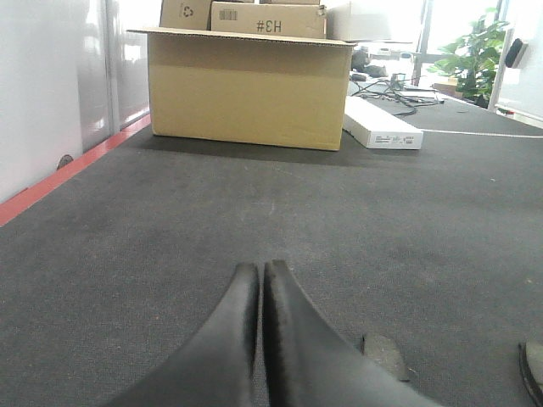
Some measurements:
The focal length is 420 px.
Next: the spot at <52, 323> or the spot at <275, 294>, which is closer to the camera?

spot at <275, 294>

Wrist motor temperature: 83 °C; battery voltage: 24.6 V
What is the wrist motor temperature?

83 °C

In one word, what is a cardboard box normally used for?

Storage

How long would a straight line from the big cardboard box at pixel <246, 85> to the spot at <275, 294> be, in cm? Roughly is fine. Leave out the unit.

88

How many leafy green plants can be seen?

One

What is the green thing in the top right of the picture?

A leafy plant

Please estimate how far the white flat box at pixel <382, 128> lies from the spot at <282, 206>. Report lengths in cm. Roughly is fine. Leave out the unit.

50

